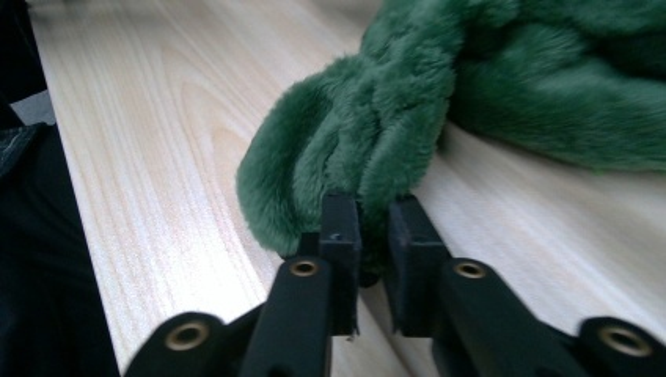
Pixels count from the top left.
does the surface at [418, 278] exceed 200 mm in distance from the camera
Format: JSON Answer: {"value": false}
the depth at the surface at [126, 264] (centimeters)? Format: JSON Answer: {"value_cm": 13.3}
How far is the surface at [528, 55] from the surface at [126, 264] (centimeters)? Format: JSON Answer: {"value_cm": 16.9}
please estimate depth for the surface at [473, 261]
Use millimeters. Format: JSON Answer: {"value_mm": 67}
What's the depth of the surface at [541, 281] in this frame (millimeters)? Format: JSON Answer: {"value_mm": 103}
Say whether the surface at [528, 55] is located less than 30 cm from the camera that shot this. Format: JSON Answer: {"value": true}
